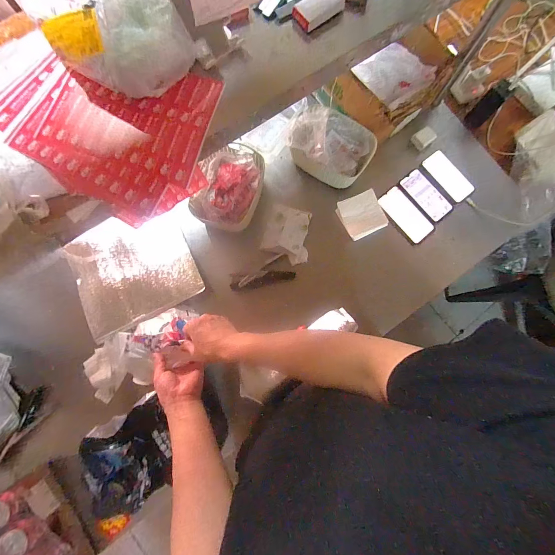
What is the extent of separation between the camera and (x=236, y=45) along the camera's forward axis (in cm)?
40.5

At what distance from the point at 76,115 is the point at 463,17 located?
1072 mm

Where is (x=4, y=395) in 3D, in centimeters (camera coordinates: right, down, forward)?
(-61.9, 26.6, 71.1)

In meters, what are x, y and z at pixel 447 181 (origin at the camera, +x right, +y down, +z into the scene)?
(0.464, -0.263, 0.786)

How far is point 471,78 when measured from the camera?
800mm

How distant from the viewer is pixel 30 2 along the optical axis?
1.162 feet

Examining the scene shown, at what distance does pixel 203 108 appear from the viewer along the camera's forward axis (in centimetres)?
40.5

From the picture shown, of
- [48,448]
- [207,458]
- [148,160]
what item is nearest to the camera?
[148,160]

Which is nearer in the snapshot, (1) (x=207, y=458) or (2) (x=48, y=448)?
(1) (x=207, y=458)

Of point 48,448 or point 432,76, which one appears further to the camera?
point 48,448

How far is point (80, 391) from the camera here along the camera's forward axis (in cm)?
86.7

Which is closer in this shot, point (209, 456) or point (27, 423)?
point (209, 456)

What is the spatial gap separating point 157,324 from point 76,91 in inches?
18.69

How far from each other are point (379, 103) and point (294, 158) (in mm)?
246

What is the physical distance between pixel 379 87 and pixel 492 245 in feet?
1.737

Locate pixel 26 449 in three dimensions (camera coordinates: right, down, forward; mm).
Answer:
(-596, 408, 748)

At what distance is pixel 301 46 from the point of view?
0.439 m

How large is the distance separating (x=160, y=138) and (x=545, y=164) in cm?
92.8

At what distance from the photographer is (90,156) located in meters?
0.390

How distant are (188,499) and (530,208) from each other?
102.5cm

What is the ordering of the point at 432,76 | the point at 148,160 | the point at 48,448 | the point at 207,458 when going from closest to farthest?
1. the point at 148,160
2. the point at 207,458
3. the point at 432,76
4. the point at 48,448

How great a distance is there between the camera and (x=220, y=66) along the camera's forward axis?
41.1 centimetres

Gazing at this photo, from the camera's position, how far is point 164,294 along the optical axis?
2.447 feet
